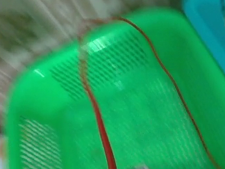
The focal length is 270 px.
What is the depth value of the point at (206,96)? The camera is 30.2 centimeters from the point at (206,96).
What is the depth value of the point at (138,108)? The camera is 39.4 centimeters from the point at (138,108).
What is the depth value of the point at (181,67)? The camera is 36.5 centimeters from the point at (181,67).
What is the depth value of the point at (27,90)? The camera is 37.6 centimeters from the point at (27,90).
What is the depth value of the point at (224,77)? The camera is 26.7 centimeters from the point at (224,77).
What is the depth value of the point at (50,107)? The camera is 41.1 centimeters from the point at (50,107).
